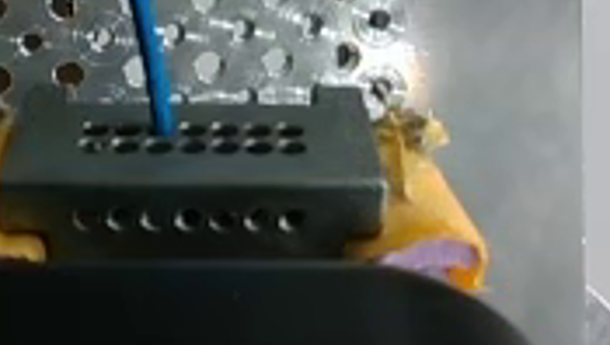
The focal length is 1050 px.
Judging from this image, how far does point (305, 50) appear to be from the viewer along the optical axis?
12.55 inches

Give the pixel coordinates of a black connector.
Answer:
[179,137]

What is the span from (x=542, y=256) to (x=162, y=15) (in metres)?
0.145

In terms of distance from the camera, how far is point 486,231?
0.345m

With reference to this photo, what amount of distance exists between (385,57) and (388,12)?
0.014 metres

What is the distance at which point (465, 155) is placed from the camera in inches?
13.32

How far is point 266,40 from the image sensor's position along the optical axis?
315 millimetres

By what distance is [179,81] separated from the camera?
0.312m

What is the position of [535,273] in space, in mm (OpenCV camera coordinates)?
(73, 32, 351)

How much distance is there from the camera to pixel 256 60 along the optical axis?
12.44 inches

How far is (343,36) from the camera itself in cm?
32.1

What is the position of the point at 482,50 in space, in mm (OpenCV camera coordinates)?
(55, -38, 333)

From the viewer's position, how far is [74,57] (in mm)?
303
